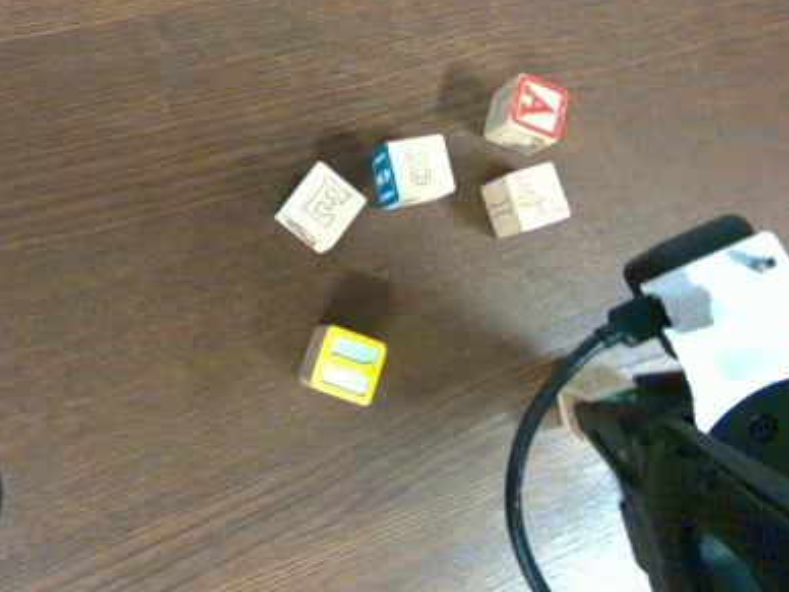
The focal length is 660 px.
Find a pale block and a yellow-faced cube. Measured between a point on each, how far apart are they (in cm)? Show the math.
Pale block: pixel (320, 208), depth: about 31.6 cm
Yellow-faced cube: pixel (344, 359), depth: about 30.7 cm
Difference across the image: about 7.1 cm
Depth difference = 31.6 - 30.7 = 0.9 cm
Straight-line distance = sqrt(difference across the image^2 + depth difference^2) = sqrt(7.1^2 + 0.9^2) = 7.2 cm
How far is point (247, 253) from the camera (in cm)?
33.5
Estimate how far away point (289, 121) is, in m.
0.352
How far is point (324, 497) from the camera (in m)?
0.324
